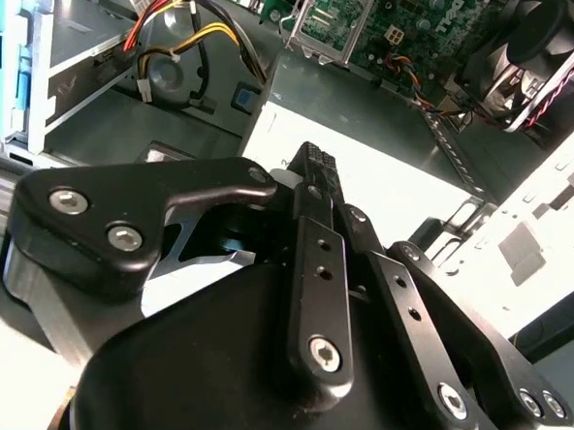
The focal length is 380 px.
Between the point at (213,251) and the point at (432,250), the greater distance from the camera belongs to the point at (432,250).
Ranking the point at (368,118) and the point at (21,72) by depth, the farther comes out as the point at (368,118).
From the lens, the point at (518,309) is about 50.6 cm away.
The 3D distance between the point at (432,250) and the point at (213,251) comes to 16.3 cm.
